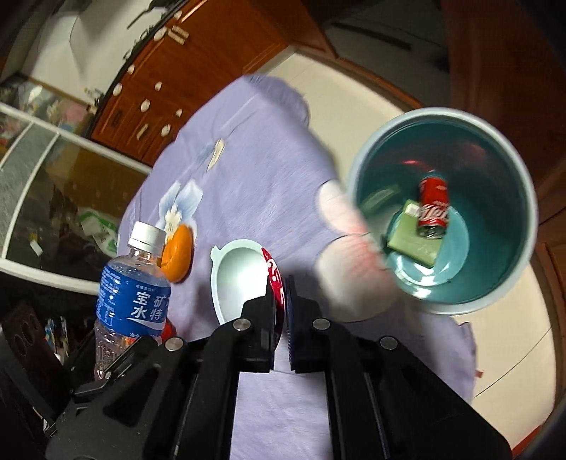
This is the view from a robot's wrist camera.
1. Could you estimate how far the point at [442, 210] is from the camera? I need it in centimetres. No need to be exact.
Roughly 28 centimetres
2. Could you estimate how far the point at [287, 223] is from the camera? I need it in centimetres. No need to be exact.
Roughly 20 centimetres
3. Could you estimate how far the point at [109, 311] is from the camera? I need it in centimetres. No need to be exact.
Roughly 11 centimetres
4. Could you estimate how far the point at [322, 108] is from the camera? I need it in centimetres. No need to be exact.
Roughly 85 centimetres
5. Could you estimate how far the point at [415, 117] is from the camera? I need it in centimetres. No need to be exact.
Roughly 20 centimetres
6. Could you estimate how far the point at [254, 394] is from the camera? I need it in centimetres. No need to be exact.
Roughly 17 centimetres
